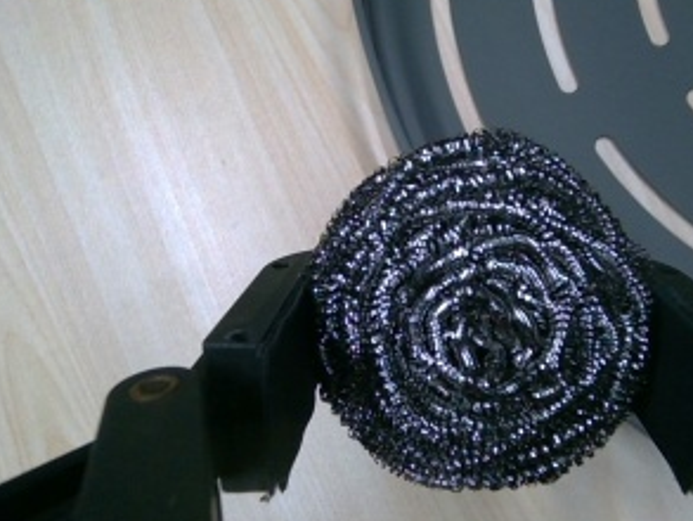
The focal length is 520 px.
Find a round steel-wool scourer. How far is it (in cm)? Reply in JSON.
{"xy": [483, 292], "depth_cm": 6.9}
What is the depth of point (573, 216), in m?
0.071
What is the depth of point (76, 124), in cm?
20.4
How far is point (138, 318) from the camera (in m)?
0.197
